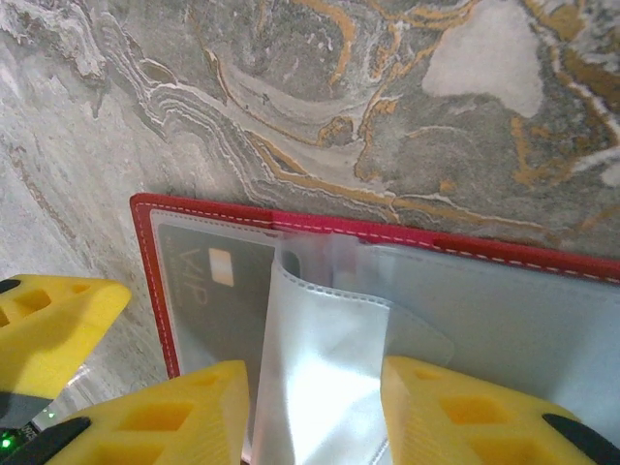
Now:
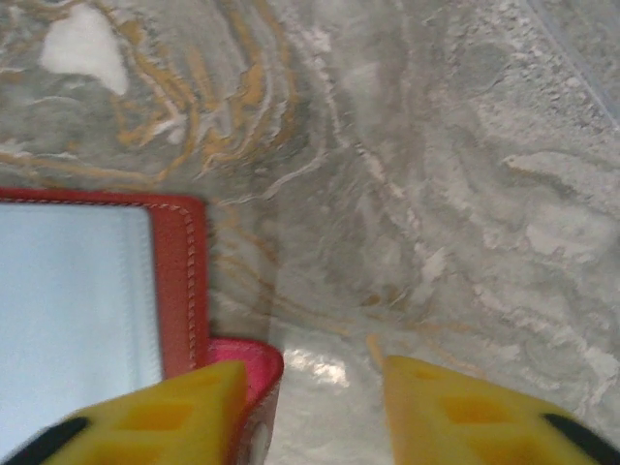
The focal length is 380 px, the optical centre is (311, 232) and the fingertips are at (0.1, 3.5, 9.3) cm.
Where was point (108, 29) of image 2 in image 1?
[525, 25]
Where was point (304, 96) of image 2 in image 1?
out of view
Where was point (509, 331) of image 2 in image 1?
out of view
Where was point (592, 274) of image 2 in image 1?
out of view
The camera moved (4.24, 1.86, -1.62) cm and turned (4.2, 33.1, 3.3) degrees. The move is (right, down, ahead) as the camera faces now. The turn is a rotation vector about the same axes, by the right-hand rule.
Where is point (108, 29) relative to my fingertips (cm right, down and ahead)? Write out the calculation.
In image 1: (525, 25)
Lens distortion: small
Corrected for the turn = (525, 25) rotated by (-4.2, -33.1, -3.3) degrees = (274, 78)
Disparity in x = 274 − 108 = 166 px
Pixels from centre = 274 − 311 = -37 px
Depth = (focal length × move right − pixels from centre × move ahead) ÷ disparity = (380 × 4.24 − (-37) × (-1.62)) ÷ 166 = (1611.2 − 59.94) ÷ 166 = 1551.26 ÷ 166 = 9.3 cm
Right of the camera = (x − centre x) × depth ÷ focal length = (108 − 311) × 9.3 ÷ 380 = -5.0 cm
Down from the camera = (y − centre y) × depth ÷ focal length = (29 − 232) × 9.3 ÷ 380 = -5.0 cm
From the fingertips = (right, down, depth) − fingertips = (-5.0, -5.0, 9.3) − (0.1, 3.5, 9.3) = (-5.1, -8.5, 0.0) cm
Between the fingers? no
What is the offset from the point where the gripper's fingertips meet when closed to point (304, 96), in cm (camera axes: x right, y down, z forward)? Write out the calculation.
In image 1: out of view, so can't triangulate
Depth by eye ≈ 9.4 cm
Right of the camera = (x − centre x) × depth ÷ focal length = (304 − 311) × 9.4 ÷ 380 = -0.2 cm
Down from the camera = (y − centre y) × depth ÷ focal length = (96 − 232) × 9.4 ÷ 380 = -3.4 cm
From the fingertips = (right, down, depth) − fingertips = (-0.2, -3.4, 9.4) − (0.1, 3.5, 9.3) = (-0.3, -6.9, 0.1) cm
Between the fingers? no
